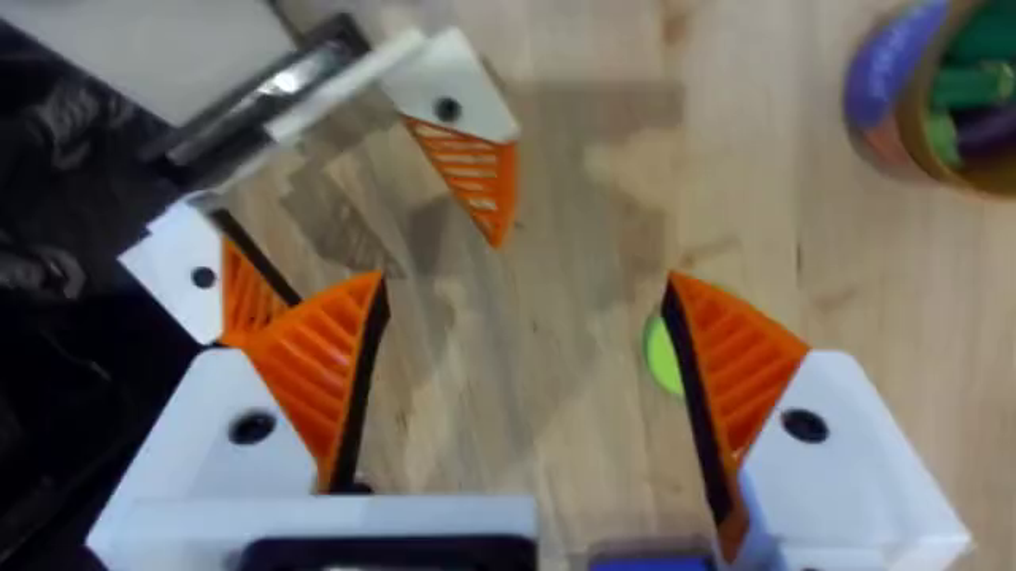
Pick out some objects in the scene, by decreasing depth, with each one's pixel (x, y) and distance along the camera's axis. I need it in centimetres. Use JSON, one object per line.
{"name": "lime green round object", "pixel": [661, 357], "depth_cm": 45.3}
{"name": "green marker", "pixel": [988, 83], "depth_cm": 34.4}

